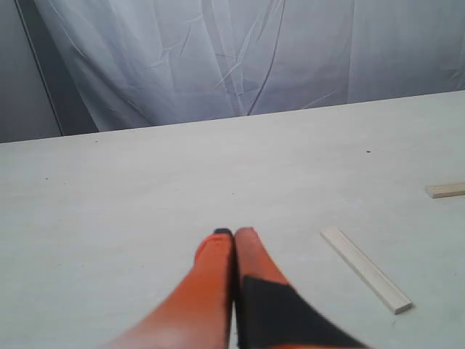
<question>How far must I push the gripper forward so the fingertips line up with the back plain stick at pixel <445, 190>, in centimetres?</question>
<answer>29.1 cm.</answer>
<question>Relative to the gripper, how far over to the left or right is the back plain stick at pixel <445, 190>, in centimetres?</question>
<answer>Right by 25.4 cm.</answer>
